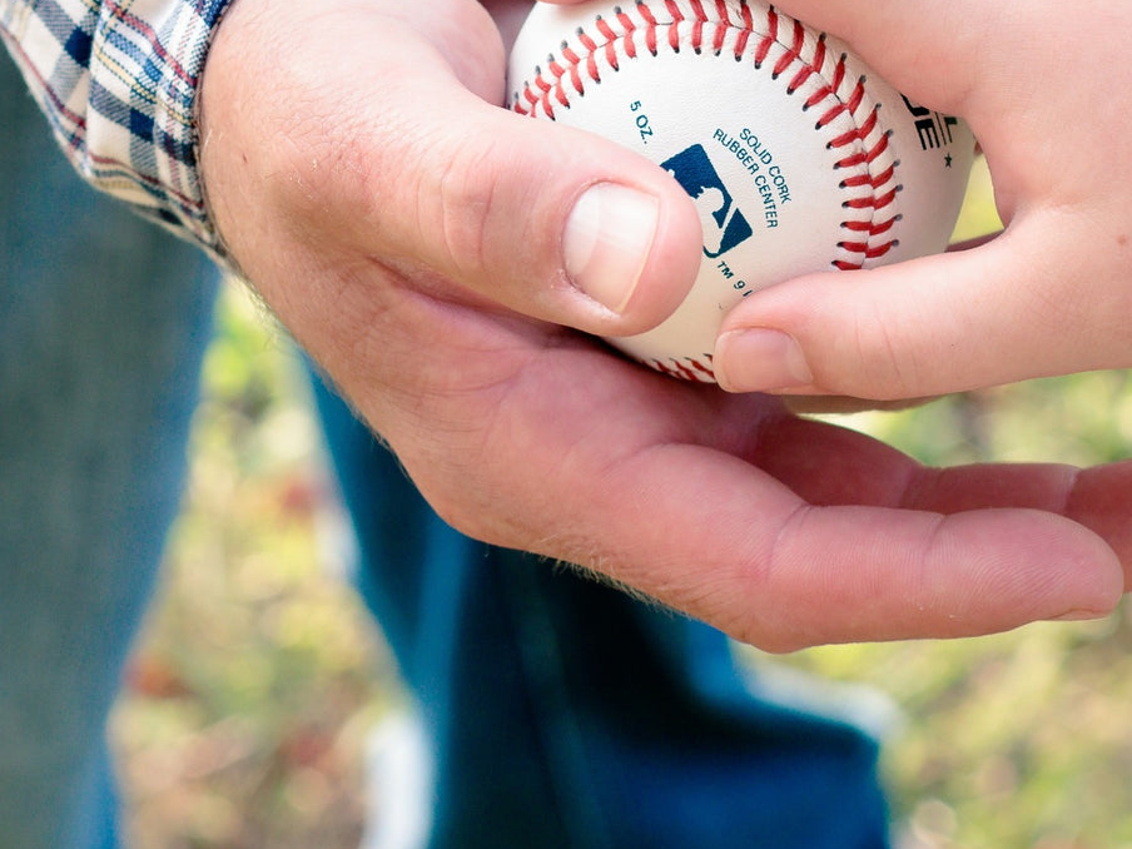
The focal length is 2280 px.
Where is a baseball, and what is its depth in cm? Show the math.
Position in the image: (746, 139)
Endpoints: (525, 21), (939, 247)
Size in the image = √((939 − 525)² + (247 − 21)²) = 472 px
Physical size ≈ 7.3 cm
Distance from the camera = focal length × physical size / size in the image = 2280 × 7.3 / 472 = 35.3 cm
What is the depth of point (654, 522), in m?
0.34
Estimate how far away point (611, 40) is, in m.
0.36
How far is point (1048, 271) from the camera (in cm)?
31.7
